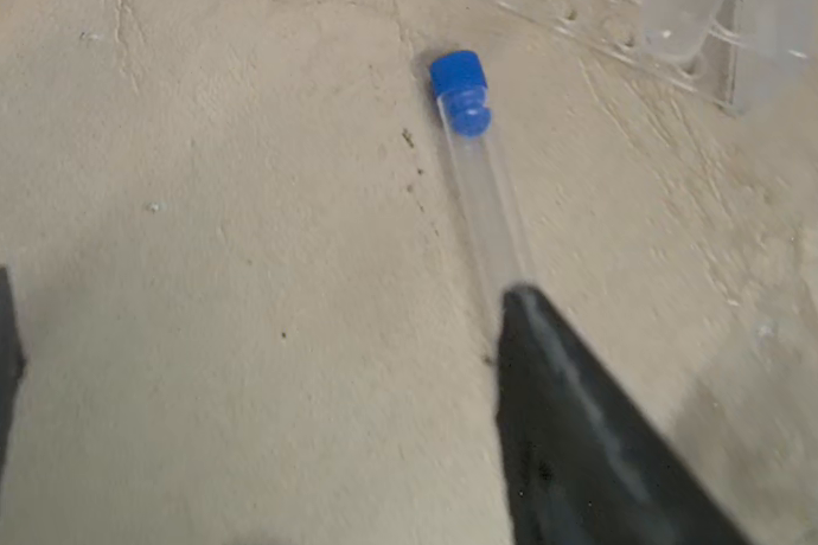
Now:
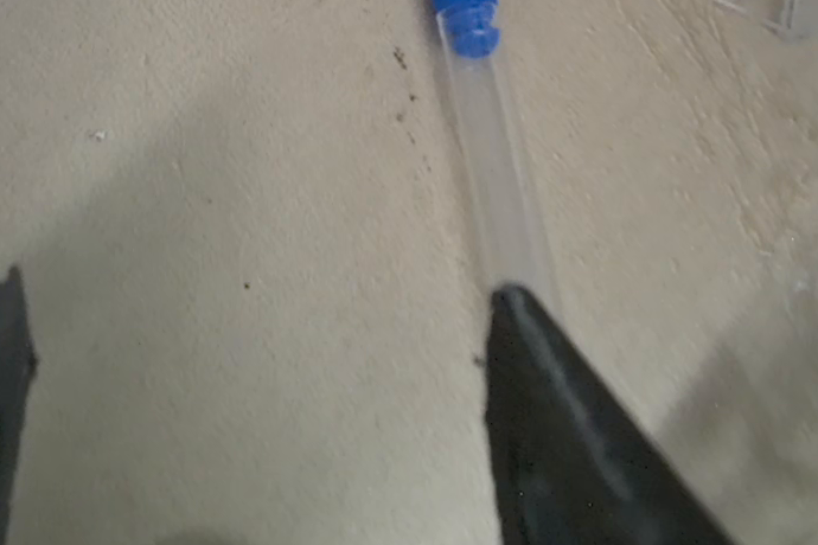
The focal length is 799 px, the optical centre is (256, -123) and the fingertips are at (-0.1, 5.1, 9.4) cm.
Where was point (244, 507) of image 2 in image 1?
[289, 529]
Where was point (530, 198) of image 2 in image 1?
[525, 256]
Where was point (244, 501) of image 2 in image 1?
[289, 524]
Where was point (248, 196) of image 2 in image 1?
[282, 257]
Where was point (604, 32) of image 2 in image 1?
[581, 113]
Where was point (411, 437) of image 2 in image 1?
[432, 467]
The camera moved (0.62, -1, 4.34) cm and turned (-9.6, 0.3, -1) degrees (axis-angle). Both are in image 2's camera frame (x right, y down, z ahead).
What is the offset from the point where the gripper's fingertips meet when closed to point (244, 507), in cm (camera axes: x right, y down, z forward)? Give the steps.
Match in image 1: (289, 529)
Lens distortion: small
Corrected for the turn = (289, 529) rotated by (9.6, -0.3, 1) degrees = (272, 331)
Disparity in y = 331 - 507 = -176 px
Pixels from centre = 331 - (-123) = 454 px
Depth = (focal length * move down - pixels from centre * move ahead) / disparity = (799 * (-1) - 454 * 4.34) / (-176) = (-799 - 1970.36) / (-176) = -2769.36 / (-176) = 15.7 cm
Right of the camera: about -0.2 cm
Down from the camera: about 11.6 cm
From the fingertips = (right, down, depth) - fingertips = (-0.2, 11.6, 15.7) - (-0.1, 5.1, 9.4) = (-0.1, 6.5, 6.3) cm
Is that point where the fingertips would close? no
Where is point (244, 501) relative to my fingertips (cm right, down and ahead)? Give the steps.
Match in image 1: (289, 524)
Lens distortion: small
Corrected for the turn = (289, 524) rotated by (9.6, -0.3, 1) degrees = (272, 327)
Disparity in y = 327 - 501 = -174 px
Pixels from centre = 327 - (-123) = 450 px
Depth = (focal length * move down - pixels from centre * move ahead) / disparity = (799 * (-1) - 450 * 4.34) / (-174) = (-799 - 1953) / (-174) = -2752 / (-174) = 15.8 cm
Right of the camera: about -0.2 cm
Down from the camera: about 11.6 cm
From the fingertips = (right, down, depth) - fingertips = (-0.2, 11.6, 15.8) - (-0.1, 5.1, 9.4) = (-0.1, 6.5, 6.4) cm
Is that point where the fingertips would close? no
